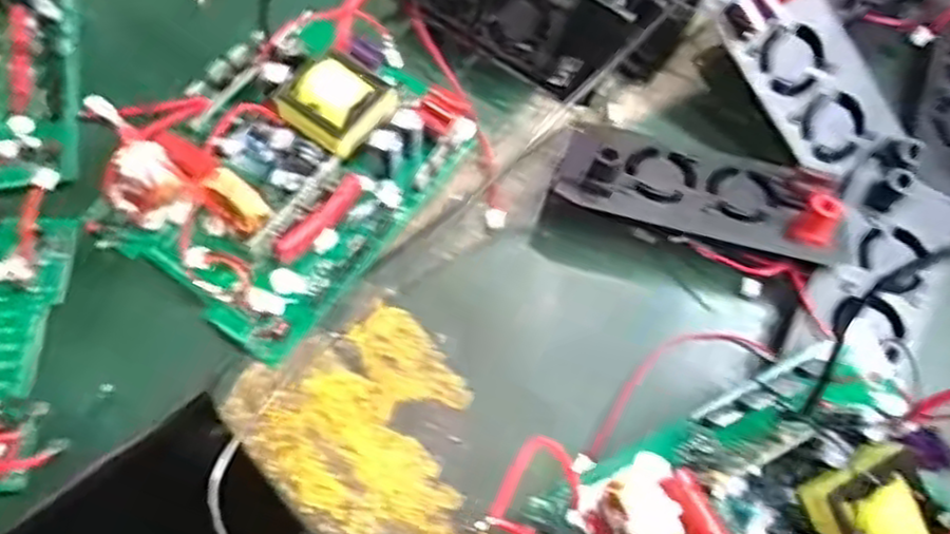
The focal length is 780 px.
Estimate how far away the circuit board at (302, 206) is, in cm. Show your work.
Edges: (362, 10), (133, 256)
Physical span ≈ 16.5 cm
Span in the image = √((362 − 133)² + (256 − 10)²) = 336 px
Depth = focal length × physical span ÷ span in the image = 780 × 16.5 ÷ 336 = 38.3 cm
